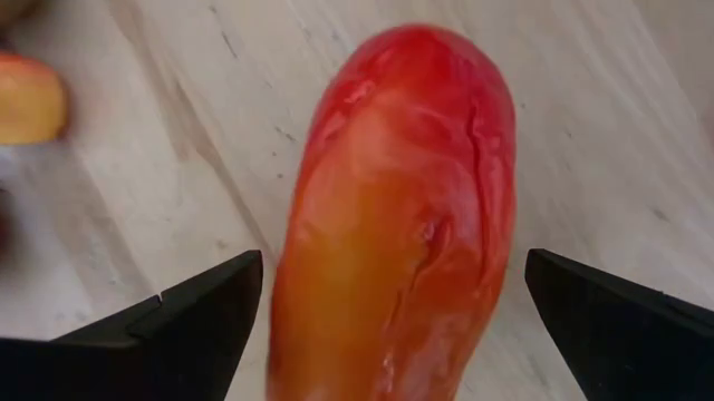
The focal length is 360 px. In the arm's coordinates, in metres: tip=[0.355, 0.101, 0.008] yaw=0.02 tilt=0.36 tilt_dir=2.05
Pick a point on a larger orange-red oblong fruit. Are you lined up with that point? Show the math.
Larger orange-red oblong fruit: at (389, 201)
Where the gripper would land: (393, 263)
Gap right in the image ~ 0.002 m
Gap up in the image ~ 0.021 m
Image right, in the arm's axes = (cos(yaw), sin(yaw)) = (cos(0.02), sin(0.02)) = (1.000, 0.020)
Image up, in the arm's axes = (-sin(yaw), cos(yaw)) = (-0.020, 1.000)
Move = gap right * image right + gap up * image up = 0.002 * (1.000, 0.020) + 0.021 * (-0.020, 1.000) = (0.002, 0.021) m
Goal = tip + move = (0.355, 0.101) + (0.002, 0.021) = (0.357, 0.122) m
Length of the move = sqrt(0.002**2 + 0.021**2) = 0.021 m
Lined up (within 0.02 m)? 0.021 >= 0.02, so no
